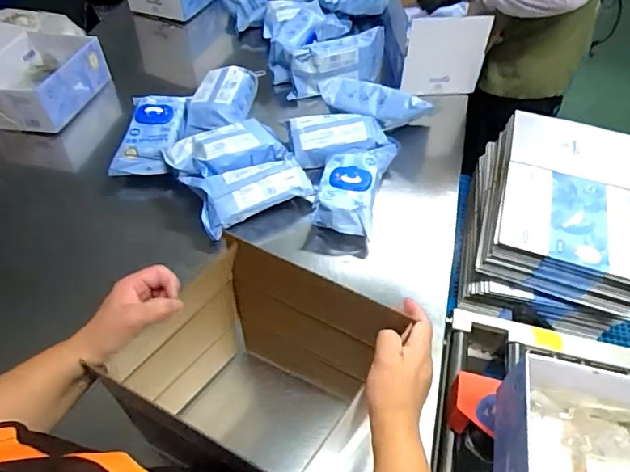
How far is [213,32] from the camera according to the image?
4.872 feet

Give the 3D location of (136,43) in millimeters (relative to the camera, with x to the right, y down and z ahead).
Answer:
(-592, -638, 1618)

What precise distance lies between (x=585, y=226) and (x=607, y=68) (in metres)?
1.257

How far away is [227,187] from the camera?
0.925 m

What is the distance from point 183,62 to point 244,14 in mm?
278

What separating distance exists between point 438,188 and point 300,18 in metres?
0.605

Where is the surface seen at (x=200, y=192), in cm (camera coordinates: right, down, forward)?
(-22.2, -8.3, 94.3)

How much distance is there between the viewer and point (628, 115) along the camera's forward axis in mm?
1887

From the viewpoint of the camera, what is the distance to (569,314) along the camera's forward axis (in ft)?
3.399

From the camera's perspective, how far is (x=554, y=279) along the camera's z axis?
971 mm

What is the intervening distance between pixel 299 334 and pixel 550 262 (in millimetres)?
553

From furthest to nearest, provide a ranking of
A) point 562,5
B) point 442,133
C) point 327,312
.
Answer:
point 442,133
point 562,5
point 327,312

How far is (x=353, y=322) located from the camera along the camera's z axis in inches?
22.13

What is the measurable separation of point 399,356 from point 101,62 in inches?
42.67

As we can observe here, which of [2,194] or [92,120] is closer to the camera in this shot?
[2,194]

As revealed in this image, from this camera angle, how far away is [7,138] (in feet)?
3.771

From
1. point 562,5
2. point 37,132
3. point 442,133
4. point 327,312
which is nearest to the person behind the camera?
point 327,312

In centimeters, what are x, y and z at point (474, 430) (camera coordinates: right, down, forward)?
(23.4, 28.6, 71.7)

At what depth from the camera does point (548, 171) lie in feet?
3.454

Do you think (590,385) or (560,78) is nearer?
(590,385)

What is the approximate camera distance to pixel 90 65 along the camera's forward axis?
115.8 centimetres

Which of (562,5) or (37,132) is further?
(37,132)

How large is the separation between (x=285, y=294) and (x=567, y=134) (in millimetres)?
858
